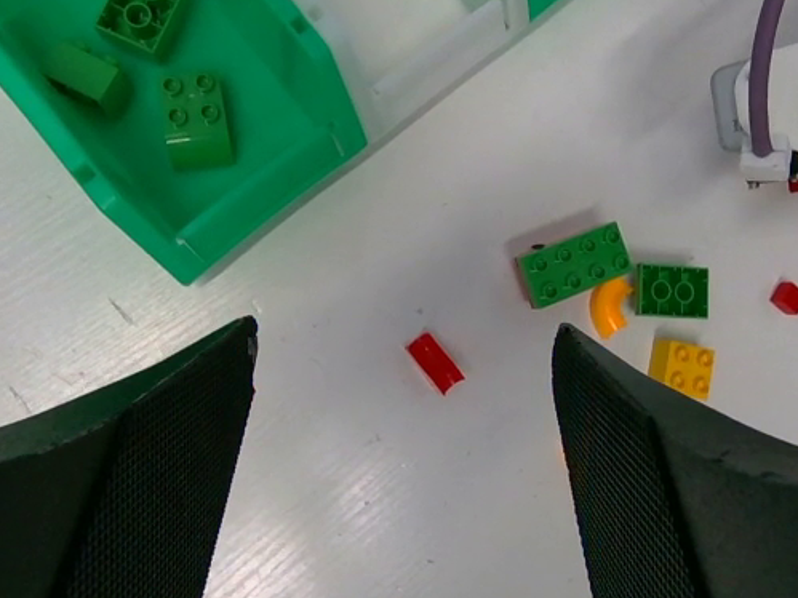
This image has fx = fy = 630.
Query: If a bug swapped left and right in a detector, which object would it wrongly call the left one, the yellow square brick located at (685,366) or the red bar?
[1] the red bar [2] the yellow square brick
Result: 2
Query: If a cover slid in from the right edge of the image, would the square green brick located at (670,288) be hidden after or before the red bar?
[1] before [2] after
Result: 1
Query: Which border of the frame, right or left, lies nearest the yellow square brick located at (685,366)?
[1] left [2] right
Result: 2
